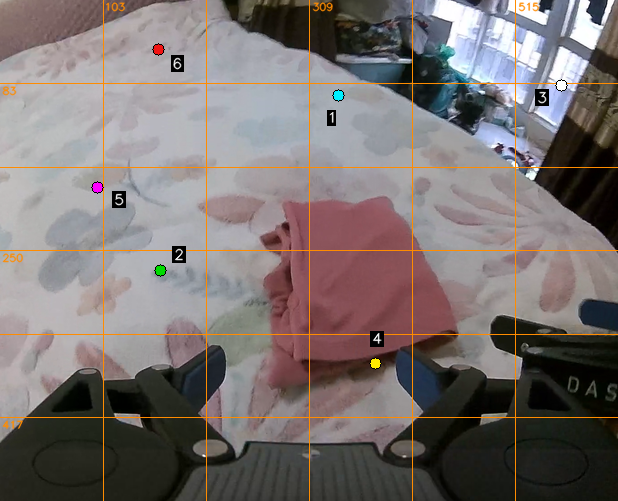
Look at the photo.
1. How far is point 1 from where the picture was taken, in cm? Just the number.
76
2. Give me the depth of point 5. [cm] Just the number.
47
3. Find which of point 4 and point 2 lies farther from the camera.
point 2
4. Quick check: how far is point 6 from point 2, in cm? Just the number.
116
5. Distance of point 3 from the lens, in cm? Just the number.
172
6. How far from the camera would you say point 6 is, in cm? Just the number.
106
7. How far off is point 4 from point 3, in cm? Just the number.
264
